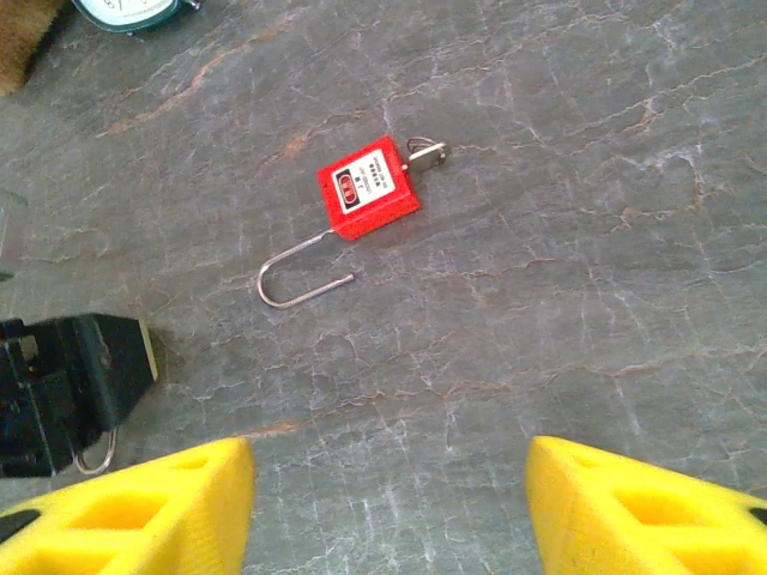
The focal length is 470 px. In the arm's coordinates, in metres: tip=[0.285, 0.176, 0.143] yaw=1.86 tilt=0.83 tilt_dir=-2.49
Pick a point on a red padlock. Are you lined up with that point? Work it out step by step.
Red padlock: at (367, 189)
Spot straight below the gripper: (494, 443)
Gap right in the picture ≈ -0.052 m
Gap up in the picture ≈ 0.124 m
Picture right, in the arm's axes = (cos(yaw), sin(yaw)) = (cos(1.86), sin(1.86)) = (-0.285, 0.958)
Picture up, in the arm's axes = (-sin(yaw), cos(yaw)) = (-0.958, -0.285)
Move = gap right × picture right + gap up × picture up = -0.052 × (-0.285, 0.958) + 0.124 × (-0.958, -0.285) = (-0.104, -0.085) m
Goal = tip + move = (0.285, 0.176) + (-0.104, -0.085) = (0.181, 0.091) m
Length of the move = √((-0.104)² + (-0.085)²) = 0.134 m
Lined up (within 0.02 m)? 0.134 ≥ 0.02, so no
